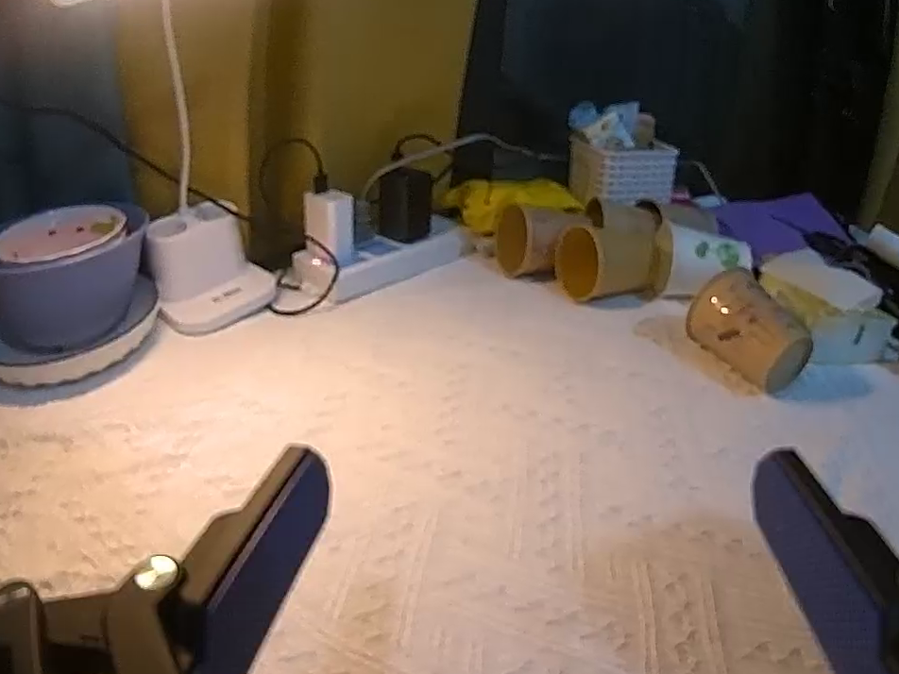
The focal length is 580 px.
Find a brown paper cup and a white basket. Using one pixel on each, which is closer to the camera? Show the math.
Brown paper cup: at (737, 324), depth ≈ 40.4 cm
White basket: at (633, 175), depth ≈ 61.5 cm
Depths: 40.4 < 61.5
Closer: brown paper cup
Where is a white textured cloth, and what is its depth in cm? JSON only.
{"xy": [538, 668], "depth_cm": 20.5}
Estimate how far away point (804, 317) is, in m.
0.45
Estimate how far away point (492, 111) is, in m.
0.65
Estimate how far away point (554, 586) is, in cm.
24.6
